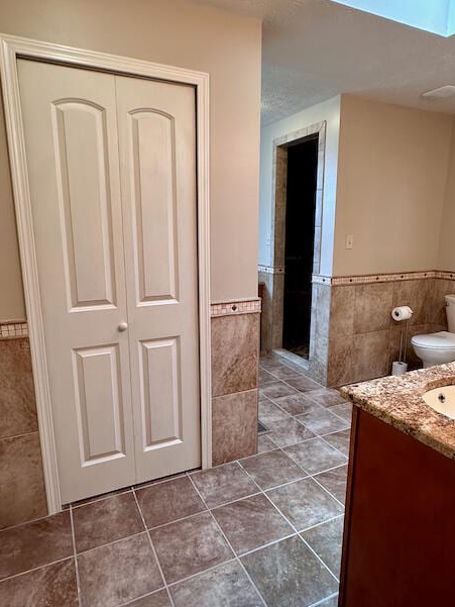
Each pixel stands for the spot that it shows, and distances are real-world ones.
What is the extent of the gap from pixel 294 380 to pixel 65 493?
2.13 meters

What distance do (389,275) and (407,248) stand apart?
30 cm

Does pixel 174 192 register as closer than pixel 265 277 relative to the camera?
Yes

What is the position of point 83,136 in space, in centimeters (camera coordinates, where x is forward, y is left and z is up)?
(162, 62, 72)

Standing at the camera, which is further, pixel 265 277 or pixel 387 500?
pixel 265 277

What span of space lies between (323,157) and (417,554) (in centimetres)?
279

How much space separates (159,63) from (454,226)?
285cm

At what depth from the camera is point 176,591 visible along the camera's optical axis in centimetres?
142

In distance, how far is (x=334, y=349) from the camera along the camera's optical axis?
3.18 m

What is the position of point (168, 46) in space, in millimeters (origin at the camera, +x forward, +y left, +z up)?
(1700, 266, 1164)

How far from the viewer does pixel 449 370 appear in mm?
1326

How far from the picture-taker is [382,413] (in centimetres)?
102

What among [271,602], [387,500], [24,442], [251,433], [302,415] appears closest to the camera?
[387,500]

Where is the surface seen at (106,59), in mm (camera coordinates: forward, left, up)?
(1591, 514, 1036)

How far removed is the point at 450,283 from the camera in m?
3.35

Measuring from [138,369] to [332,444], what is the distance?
53.4 inches

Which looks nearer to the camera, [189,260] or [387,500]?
[387,500]

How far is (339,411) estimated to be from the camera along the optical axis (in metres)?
2.83

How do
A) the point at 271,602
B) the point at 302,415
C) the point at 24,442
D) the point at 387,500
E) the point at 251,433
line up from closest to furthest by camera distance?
the point at 387,500 < the point at 271,602 < the point at 24,442 < the point at 251,433 < the point at 302,415

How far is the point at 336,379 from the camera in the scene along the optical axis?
3244 mm

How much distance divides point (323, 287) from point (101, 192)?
204 cm

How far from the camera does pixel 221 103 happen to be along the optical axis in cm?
184

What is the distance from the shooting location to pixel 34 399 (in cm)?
169
